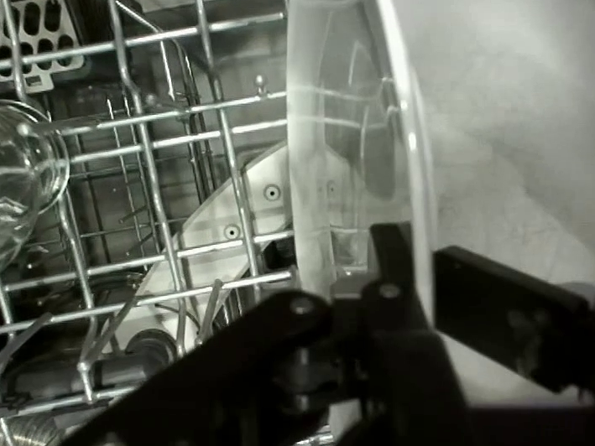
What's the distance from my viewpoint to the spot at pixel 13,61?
11.4in
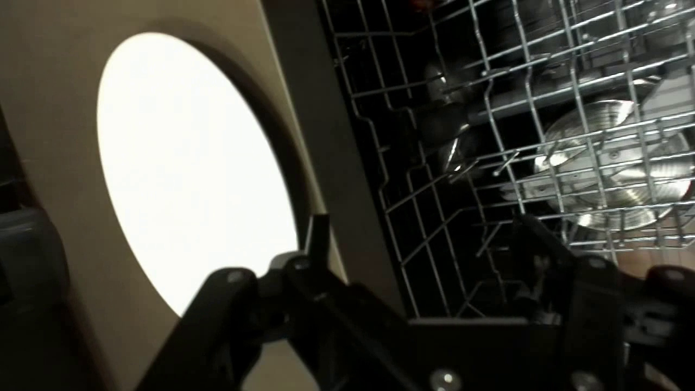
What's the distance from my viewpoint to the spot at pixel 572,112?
16.0in
